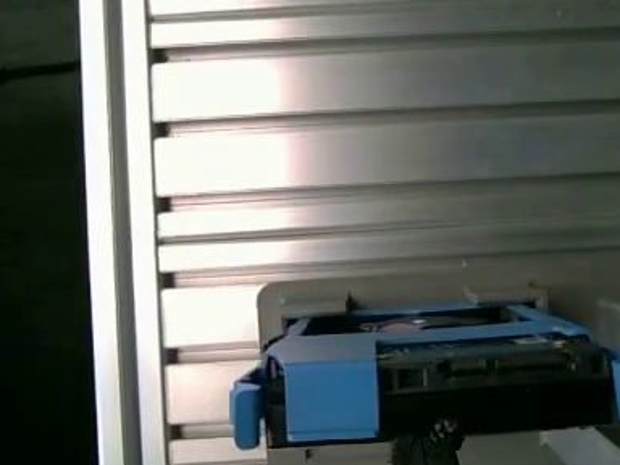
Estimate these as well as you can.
Operator: Say whether the point at (84, 344) is located less than 90 inches from the camera that shot this.
Robot: Yes
Operator: How far away does the disk at (435, 375) sit from the point where this was shot?
Robot: 7.1 inches
Operator: Please tell me the depth of the point at (585, 196) as seen from the camera.
Robot: 12.7 inches
Operator: For this image, determine the depth of the point at (184, 280).
Robot: 13.5 inches
Operator: Compute the depth of the point at (157, 91) in camera coordinates.
Robot: 13.5 inches
Operator: Along the viewing direction, how far away is the point at (123, 138)?
Robot: 13.6 inches
Operator: Could you tell me how far apart the point at (365, 272) and the disk at (435, 375) really are?
Robot: 6.1 inches
